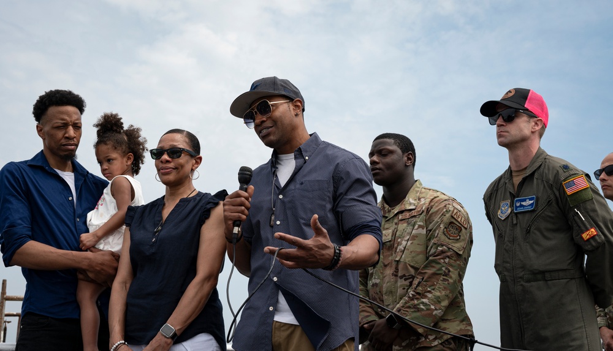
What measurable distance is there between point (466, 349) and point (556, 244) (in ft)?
3.64

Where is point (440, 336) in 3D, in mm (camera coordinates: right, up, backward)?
(1067, -1284, -4477)

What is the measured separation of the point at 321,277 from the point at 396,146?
101 inches

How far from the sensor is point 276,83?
3.87 metres

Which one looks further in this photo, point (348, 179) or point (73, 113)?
point (73, 113)

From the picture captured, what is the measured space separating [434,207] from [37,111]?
11.5 feet

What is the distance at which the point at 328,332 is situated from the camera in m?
3.20

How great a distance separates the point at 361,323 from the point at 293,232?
172 centimetres

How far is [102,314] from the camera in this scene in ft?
14.6

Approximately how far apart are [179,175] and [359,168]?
160 centimetres

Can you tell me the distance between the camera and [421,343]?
446 cm

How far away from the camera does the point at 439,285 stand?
4.49 meters

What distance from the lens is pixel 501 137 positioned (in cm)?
495

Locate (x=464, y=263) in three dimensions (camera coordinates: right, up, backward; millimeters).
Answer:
(1311, -728, -4668)

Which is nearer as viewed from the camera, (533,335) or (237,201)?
(237,201)

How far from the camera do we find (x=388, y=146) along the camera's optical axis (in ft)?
18.1

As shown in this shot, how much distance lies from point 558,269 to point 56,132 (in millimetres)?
4217

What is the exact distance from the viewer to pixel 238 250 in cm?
383

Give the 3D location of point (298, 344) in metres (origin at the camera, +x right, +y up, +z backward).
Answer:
(-0.04, -0.97, -3.23)

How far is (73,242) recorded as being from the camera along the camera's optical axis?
4488mm

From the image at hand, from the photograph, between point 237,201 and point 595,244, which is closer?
point 237,201
